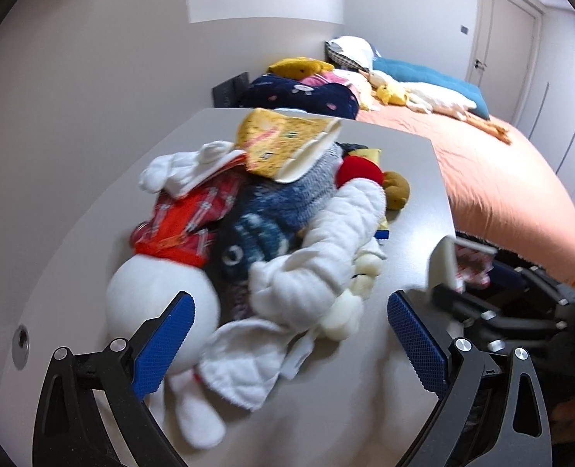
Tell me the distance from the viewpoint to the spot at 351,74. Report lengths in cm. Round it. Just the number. 131
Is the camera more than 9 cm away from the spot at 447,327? yes
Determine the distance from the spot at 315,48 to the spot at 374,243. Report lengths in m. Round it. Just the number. 1.47
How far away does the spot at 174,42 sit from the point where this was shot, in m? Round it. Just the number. 0.31
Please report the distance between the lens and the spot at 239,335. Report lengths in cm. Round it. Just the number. 12
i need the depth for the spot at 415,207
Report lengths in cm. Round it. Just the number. 26
